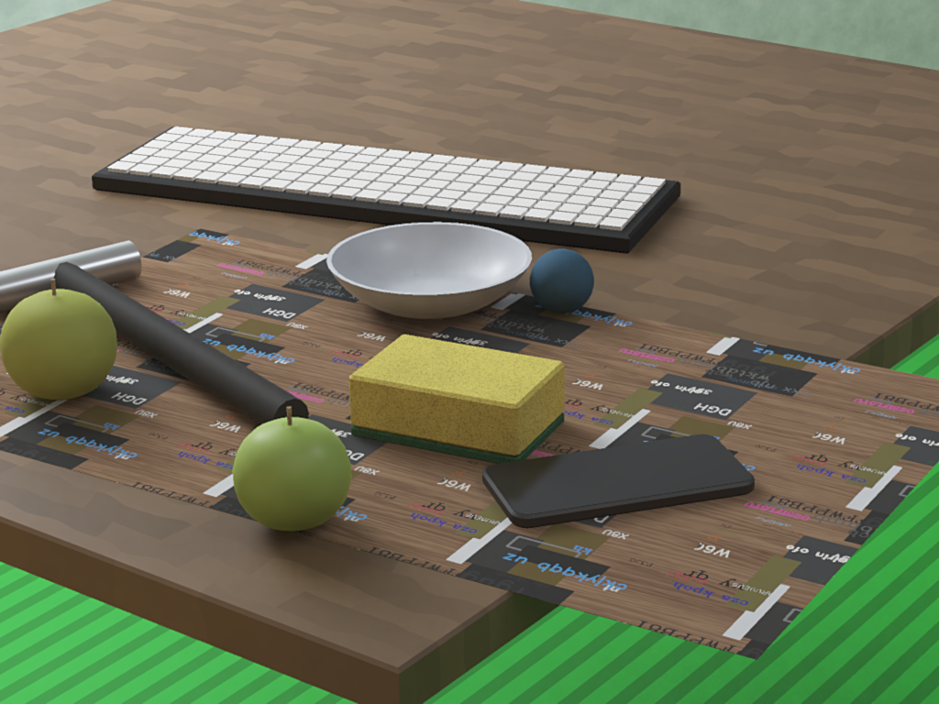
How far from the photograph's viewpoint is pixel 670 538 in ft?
3.936

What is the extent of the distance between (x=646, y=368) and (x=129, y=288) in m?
0.375

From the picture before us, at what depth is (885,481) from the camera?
1259 millimetres

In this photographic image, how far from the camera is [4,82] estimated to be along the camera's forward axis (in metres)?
2.021

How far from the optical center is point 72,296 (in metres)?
1.361

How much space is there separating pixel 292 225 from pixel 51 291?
325mm

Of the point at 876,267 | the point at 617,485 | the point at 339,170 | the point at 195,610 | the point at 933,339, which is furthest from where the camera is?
the point at 933,339

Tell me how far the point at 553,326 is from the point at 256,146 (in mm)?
410

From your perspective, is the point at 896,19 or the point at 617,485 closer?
the point at 617,485

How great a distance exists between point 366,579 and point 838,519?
26.0 cm

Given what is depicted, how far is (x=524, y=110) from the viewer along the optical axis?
1922mm

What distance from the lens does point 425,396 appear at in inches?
50.78

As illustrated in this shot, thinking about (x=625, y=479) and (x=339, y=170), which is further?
(x=339, y=170)

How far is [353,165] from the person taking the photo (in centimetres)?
173.7

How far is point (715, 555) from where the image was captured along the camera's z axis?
1.182 metres

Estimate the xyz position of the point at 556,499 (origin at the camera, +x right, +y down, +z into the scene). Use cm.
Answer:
(4.7, 8.0, 122.6)

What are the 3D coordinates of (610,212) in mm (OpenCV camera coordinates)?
(102, -102, 1638)
